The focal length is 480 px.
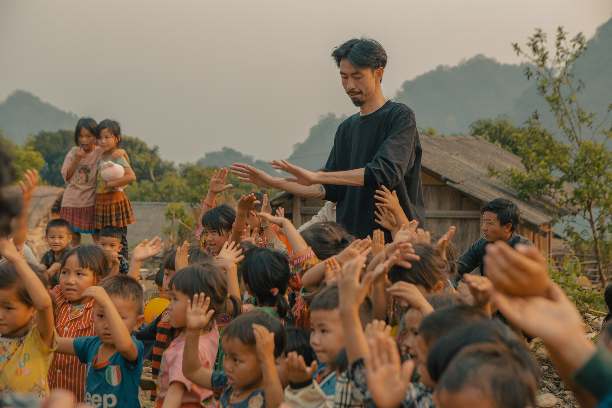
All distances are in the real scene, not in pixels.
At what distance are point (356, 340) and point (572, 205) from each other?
8.21 metres

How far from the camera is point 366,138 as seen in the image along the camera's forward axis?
10.5 ft

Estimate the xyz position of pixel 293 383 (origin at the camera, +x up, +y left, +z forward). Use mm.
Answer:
(-703, 48, 1869)

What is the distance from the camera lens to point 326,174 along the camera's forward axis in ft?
9.02

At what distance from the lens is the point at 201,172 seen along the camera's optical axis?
26.9 meters

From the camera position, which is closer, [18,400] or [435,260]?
[18,400]

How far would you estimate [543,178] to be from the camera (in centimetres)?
929

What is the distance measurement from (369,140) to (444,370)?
2014 mm

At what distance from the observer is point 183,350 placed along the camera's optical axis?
225 cm

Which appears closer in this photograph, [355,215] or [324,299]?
[324,299]

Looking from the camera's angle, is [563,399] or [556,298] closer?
[556,298]

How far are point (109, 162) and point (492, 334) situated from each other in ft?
13.3

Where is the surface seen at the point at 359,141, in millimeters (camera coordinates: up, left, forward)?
(428, -370, 3270)

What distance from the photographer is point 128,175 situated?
466 cm

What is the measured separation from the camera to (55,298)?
10.2 ft

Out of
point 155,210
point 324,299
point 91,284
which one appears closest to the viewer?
point 324,299

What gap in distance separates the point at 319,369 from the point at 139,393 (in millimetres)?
2578

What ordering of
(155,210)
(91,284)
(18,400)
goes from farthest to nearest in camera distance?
(155,210)
(91,284)
(18,400)

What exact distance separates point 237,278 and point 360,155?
1207mm

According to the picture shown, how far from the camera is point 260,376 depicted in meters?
2.05

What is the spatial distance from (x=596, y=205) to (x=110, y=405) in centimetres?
870

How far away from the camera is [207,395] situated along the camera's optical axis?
2.27m

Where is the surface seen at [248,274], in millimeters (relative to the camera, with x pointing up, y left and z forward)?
(-397, 321, 2676)
